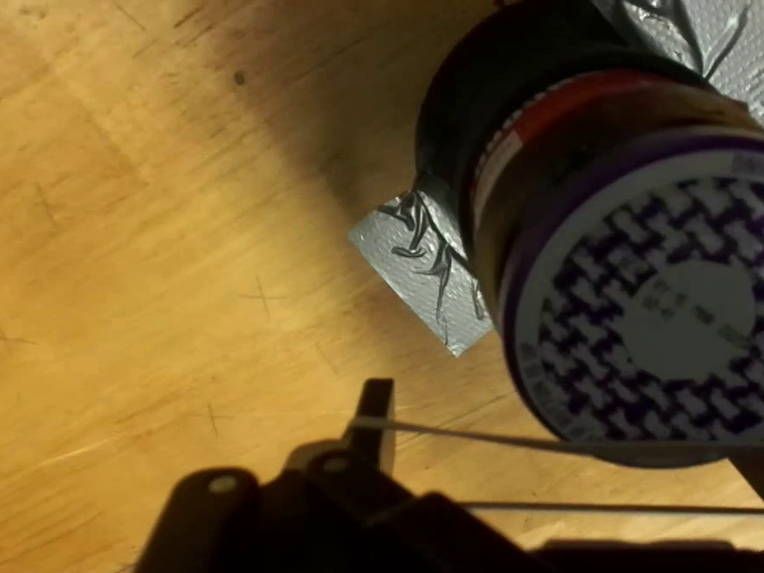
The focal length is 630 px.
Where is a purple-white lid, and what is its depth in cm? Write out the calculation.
Position in the image: (688, 285)
Opposite edges: (687, 129), (687, 439)
Size in the image = 439 - 129 = 310 px
Real size ~ 6.0 cm
Distance from the camera = focal length * real size / size in the image = 630 * 6.0 / 310 = 12.2 cm
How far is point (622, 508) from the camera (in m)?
0.31
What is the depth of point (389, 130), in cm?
22.6
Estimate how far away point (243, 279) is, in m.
0.25
